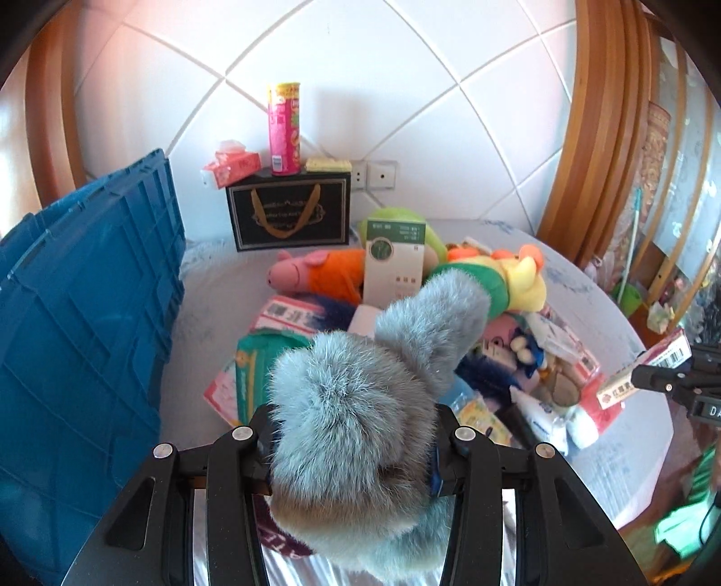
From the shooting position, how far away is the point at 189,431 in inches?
12.26

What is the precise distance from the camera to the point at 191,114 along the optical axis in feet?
1.517

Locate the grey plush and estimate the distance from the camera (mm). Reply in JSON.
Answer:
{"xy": [361, 406], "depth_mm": 74}

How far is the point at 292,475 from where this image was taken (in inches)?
2.56

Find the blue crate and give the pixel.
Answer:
[81,316]

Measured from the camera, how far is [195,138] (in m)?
0.508

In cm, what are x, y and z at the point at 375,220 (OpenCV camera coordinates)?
(2.6, -11.2, 34.3)

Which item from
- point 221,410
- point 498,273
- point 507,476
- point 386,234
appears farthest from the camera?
point 386,234

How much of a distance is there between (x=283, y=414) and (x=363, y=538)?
47 millimetres

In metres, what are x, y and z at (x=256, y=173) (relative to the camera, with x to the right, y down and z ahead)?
(-0.221, -0.301, 0.543)

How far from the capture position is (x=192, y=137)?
504 mm

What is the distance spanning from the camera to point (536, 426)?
0.252m

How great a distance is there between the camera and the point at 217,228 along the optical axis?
0.694 m

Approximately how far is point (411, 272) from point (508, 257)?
0.154 metres

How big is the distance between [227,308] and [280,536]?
40.8 centimetres

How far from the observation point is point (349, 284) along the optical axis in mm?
459

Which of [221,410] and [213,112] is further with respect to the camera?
[213,112]

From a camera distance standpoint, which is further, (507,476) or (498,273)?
(498,273)

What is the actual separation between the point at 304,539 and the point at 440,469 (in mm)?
47
